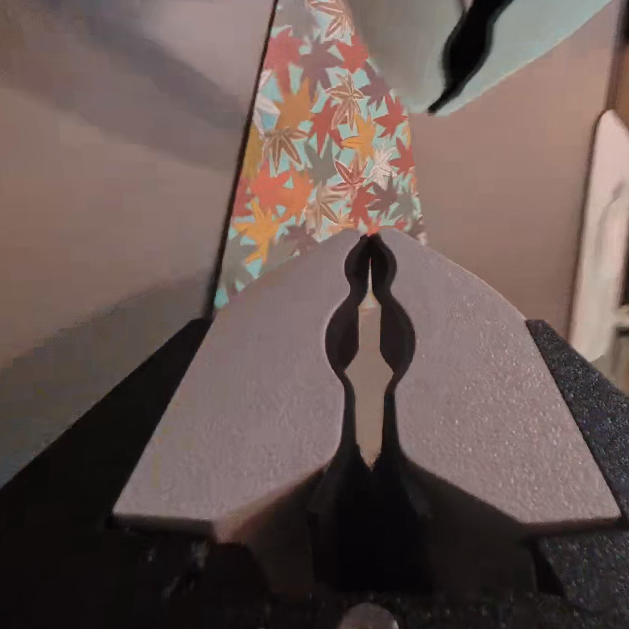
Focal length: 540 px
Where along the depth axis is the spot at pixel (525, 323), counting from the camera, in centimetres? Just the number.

9.3

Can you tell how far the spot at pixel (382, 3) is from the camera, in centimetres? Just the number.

10.1

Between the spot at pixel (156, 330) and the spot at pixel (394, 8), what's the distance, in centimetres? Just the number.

9.4

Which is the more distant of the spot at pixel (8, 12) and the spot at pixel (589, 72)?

spot at pixel (589, 72)

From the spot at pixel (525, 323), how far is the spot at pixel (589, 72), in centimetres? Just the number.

38.2

